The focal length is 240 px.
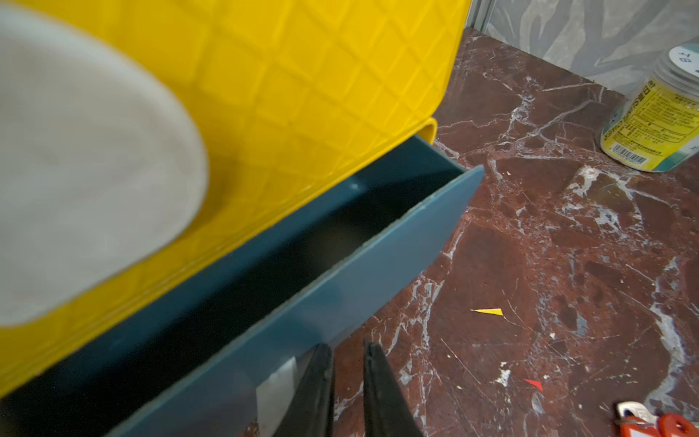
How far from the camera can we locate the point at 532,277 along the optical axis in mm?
214

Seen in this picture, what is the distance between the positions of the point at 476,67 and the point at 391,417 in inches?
19.03

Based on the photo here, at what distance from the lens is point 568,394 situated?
16.9cm

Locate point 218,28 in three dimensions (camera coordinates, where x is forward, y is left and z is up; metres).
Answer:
(0.041, 0.022, 0.030)

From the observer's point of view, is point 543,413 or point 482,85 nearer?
point 543,413

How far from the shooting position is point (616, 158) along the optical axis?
0.278 m

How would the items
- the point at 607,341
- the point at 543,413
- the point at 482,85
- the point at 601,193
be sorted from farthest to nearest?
the point at 482,85 > the point at 601,193 > the point at 607,341 > the point at 543,413

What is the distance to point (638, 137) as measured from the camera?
0.844 feet

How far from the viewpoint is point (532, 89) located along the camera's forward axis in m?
0.364

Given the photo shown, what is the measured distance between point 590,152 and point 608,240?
11.9 cm

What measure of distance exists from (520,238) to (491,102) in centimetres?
21.3

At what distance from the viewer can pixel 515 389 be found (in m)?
0.172

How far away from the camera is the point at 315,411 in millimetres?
63

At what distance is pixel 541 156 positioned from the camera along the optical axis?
290 mm

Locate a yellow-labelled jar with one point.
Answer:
(658,113)

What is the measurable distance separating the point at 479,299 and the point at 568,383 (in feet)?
0.237

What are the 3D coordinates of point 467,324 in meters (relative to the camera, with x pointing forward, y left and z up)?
(0.196, -0.096, -0.080)

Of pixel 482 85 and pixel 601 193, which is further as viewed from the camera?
pixel 482 85
